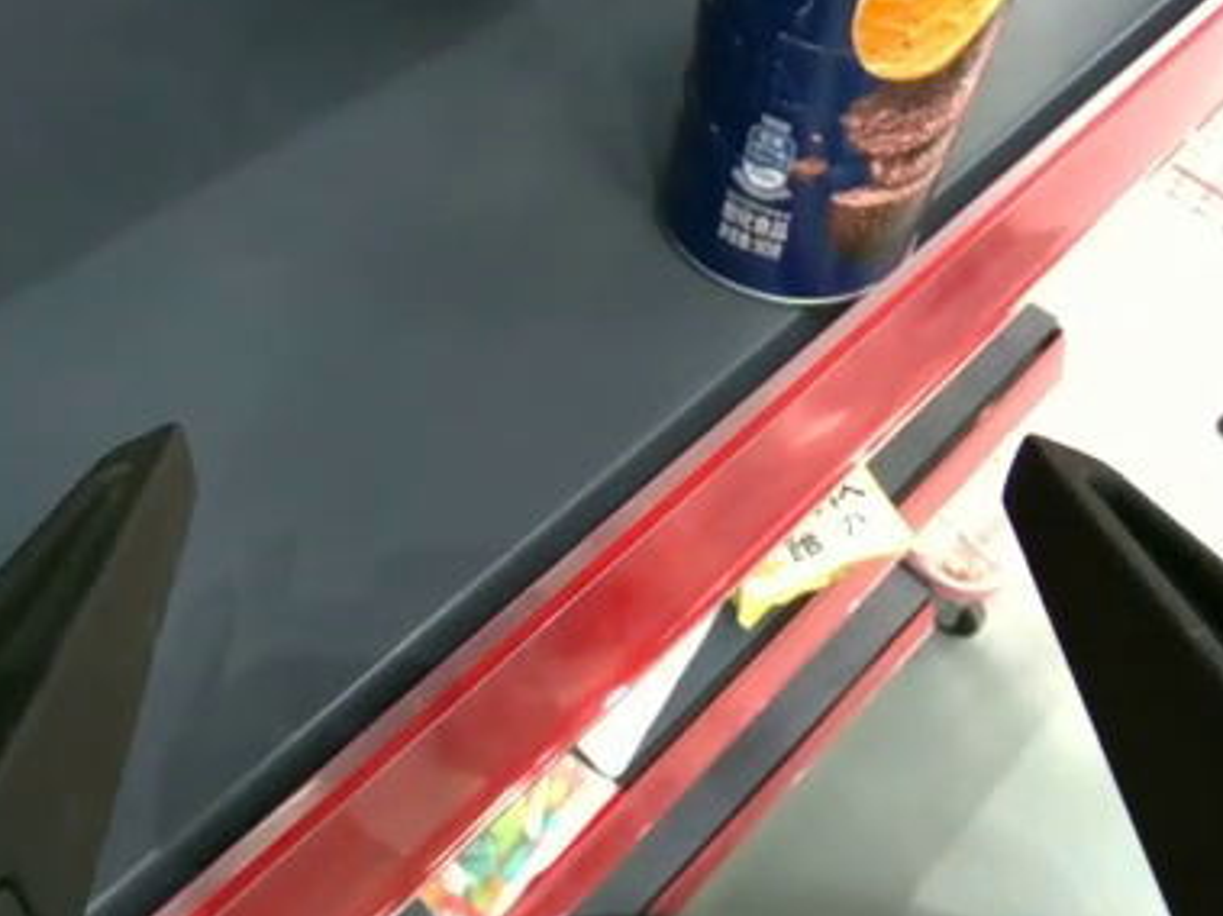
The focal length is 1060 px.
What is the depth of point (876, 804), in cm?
111.0
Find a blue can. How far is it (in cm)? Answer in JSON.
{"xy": [847, 17], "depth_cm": 20.2}
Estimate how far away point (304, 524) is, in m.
0.23
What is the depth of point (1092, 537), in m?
0.11
